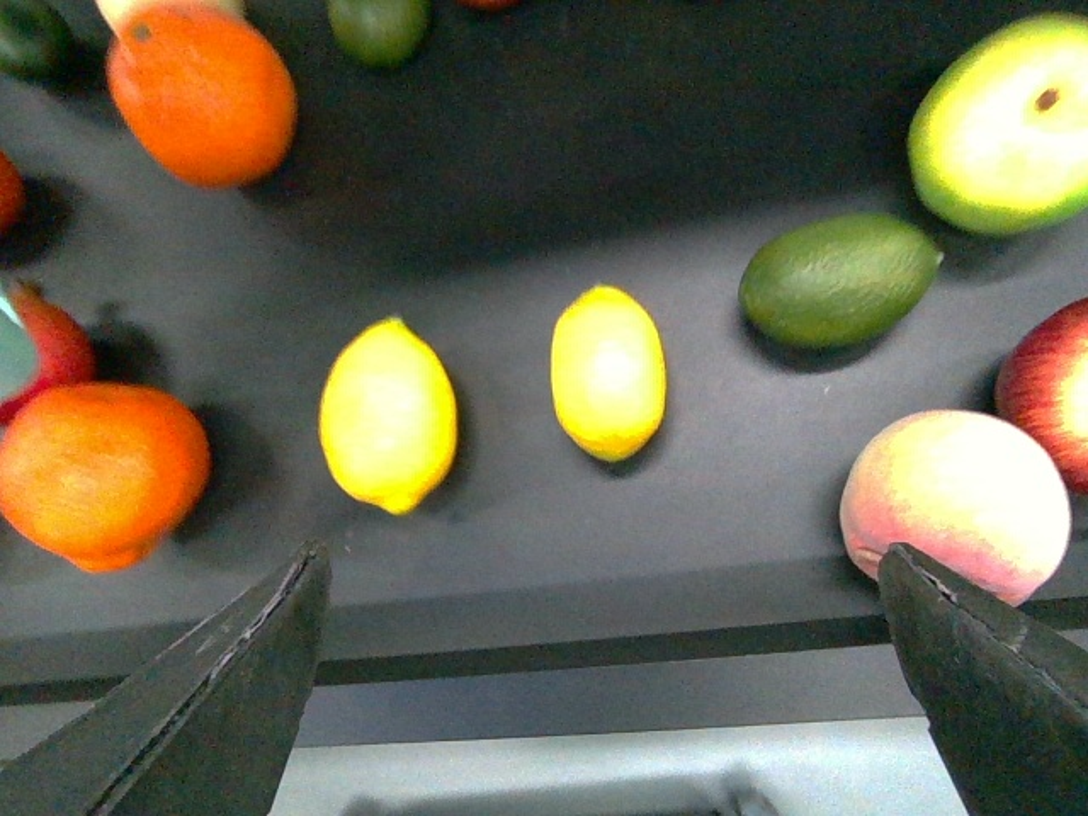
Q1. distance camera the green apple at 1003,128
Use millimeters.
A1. approximately 246 mm

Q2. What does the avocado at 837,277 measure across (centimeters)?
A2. approximately 5.2 cm

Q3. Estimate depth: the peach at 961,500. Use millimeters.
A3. approximately 206 mm

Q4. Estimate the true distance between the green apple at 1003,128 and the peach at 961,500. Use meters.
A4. approximately 0.143 m

